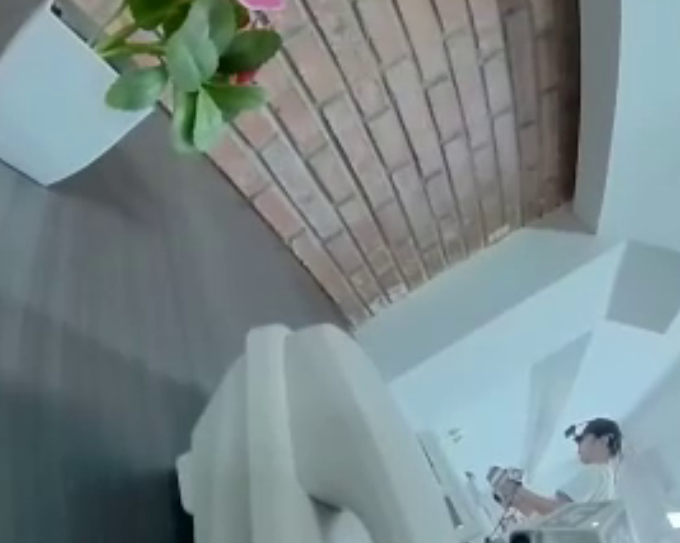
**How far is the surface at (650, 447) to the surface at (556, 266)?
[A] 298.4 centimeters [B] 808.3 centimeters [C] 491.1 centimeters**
[C] 491.1 centimeters

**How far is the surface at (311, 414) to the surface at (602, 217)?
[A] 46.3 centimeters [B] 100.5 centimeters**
[B] 100.5 centimeters

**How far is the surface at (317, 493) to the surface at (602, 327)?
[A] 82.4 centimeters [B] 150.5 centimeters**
[B] 150.5 centimeters

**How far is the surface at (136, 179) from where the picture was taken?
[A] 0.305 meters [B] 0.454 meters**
[A] 0.305 meters

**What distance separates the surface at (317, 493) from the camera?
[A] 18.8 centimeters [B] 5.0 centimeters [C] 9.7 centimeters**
[C] 9.7 centimeters

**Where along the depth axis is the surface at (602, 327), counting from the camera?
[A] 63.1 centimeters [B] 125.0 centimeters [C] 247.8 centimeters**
[B] 125.0 centimeters

